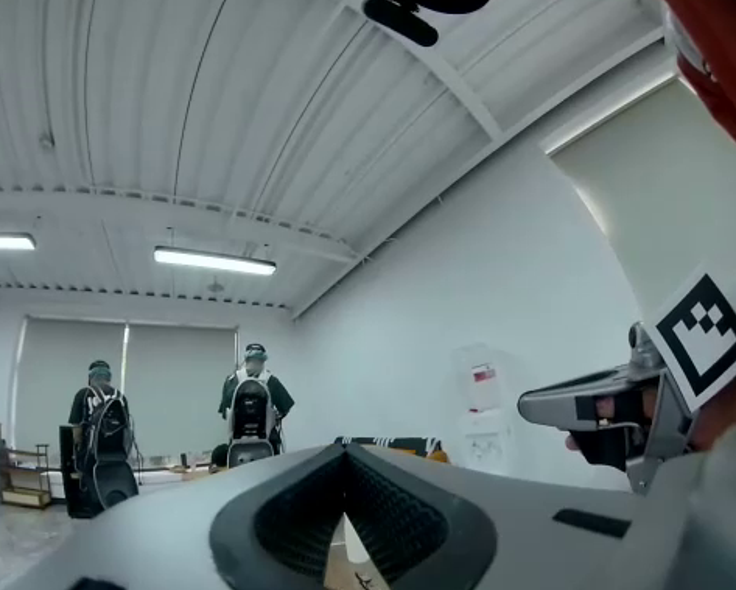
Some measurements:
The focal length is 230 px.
How far from the camera would you say point (248,164) is? Use m.
=> 1.62 m from the camera.
how far is it point (243,268) to point (539,173)
Use m.
=> Straight line: 2.69 m.
Tell me how far into the scene point (539,173) sits, measured from the camera. Use m.
=> Point (539,173) sits about 1.56 m away.
